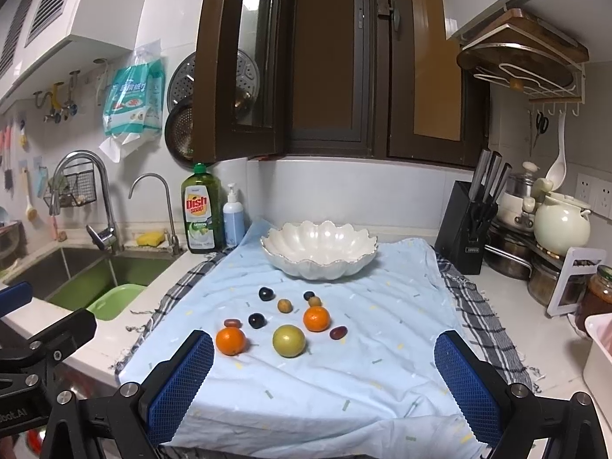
> If the green apple is pushed straight away from the knife block @ (x=465, y=228), which way does the green apple slide in the image, right or left?
Left.
> If rows were numbered upward starting from the bottom edge, which of the green apple or the knife block @ (x=465, y=228) would be in a higher-numbered row?
The knife block.
> If a loop walks image rows from top to bottom, which of the knife block @ (x=465, y=228) or the green apple does it hit last?
The green apple.
> If the knife block @ (x=465, y=228) and the green apple traded places, would the knife block @ (x=465, y=228) then be on the left or right of the green apple in the photo?
Left.
> If the gripper always grabs whichever remaining object is closest to the camera, would it grab the knife block @ (x=465, y=228) later than the green apple?
Yes.
